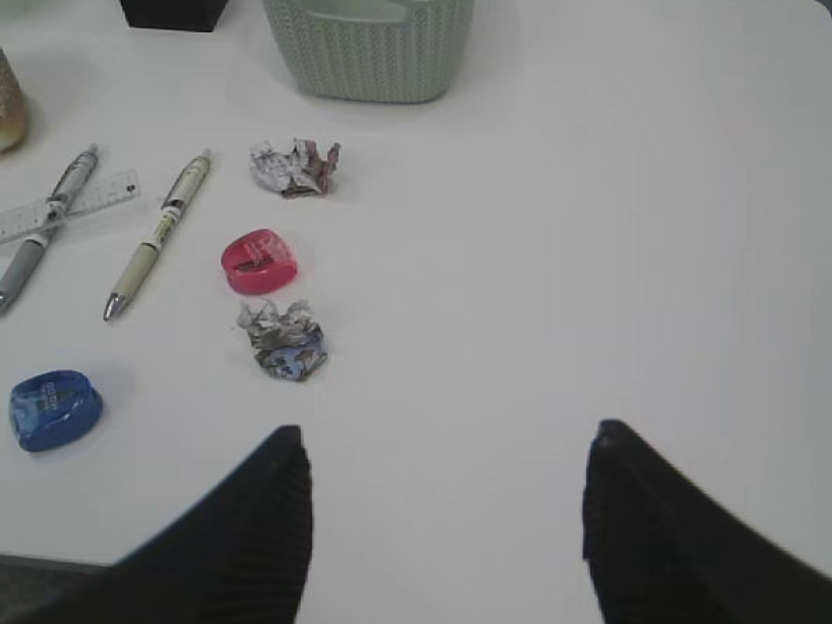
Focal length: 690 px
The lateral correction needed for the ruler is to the left.
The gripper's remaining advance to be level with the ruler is 13 in.
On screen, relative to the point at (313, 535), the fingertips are higher.
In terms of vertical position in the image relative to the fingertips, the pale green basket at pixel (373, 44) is further up.
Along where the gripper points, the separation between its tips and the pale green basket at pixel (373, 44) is 16 in.
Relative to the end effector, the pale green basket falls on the left.
